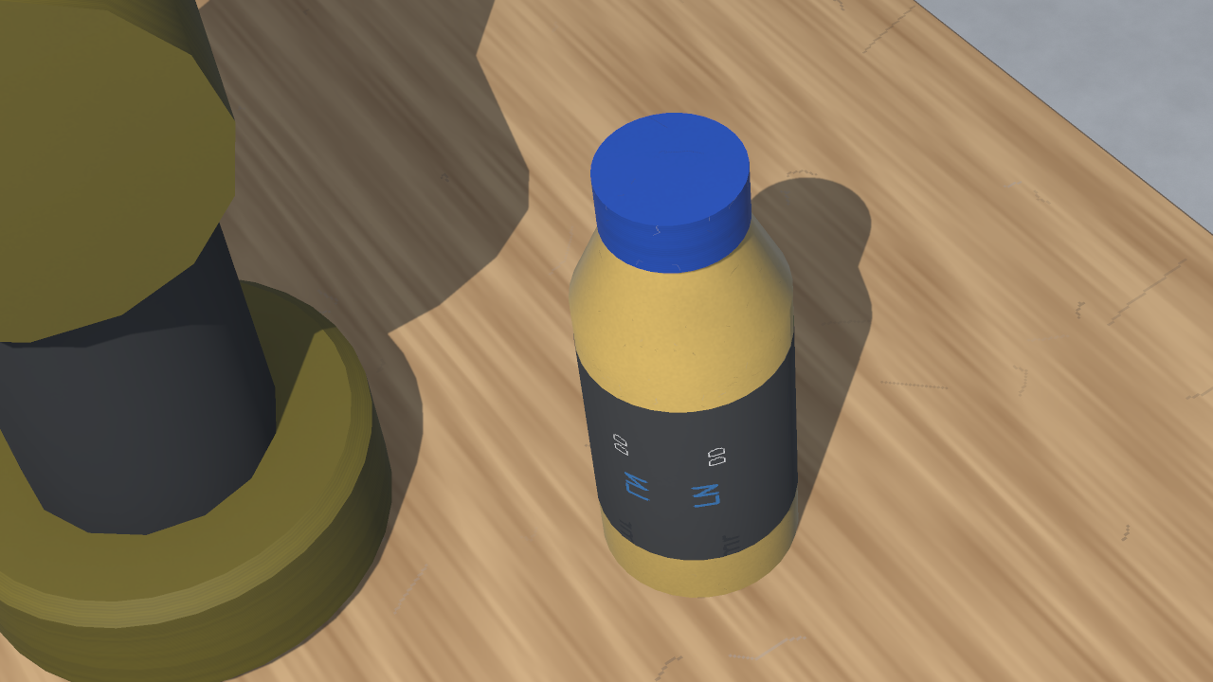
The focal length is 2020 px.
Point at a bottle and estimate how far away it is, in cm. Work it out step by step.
Location: (686, 360)
Endpoints: (577, 358), (794, 351)
Size in pixels = √((794 - 577)² + (358 - 351)²) = 217 px
Physical size ≈ 4.4 cm
Depth = focal length · physical size / size in pixels = 2020 · 4.4 / 217 = 41.0 cm
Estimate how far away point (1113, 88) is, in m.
1.677
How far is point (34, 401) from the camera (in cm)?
39.8
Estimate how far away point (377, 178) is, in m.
0.545
